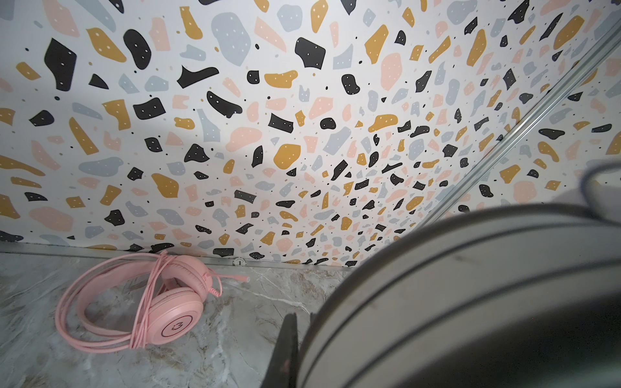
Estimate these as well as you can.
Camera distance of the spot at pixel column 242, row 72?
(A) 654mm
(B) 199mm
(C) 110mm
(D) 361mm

D

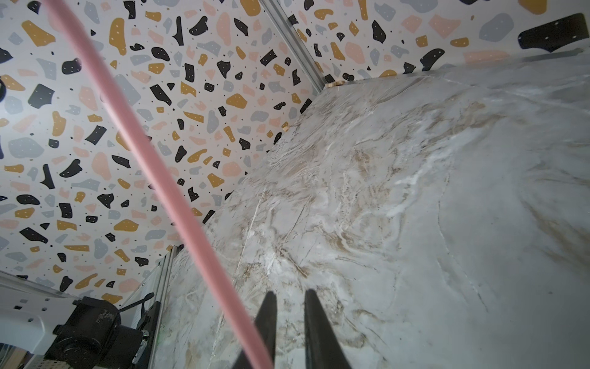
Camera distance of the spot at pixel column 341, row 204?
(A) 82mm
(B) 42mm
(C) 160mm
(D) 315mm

D

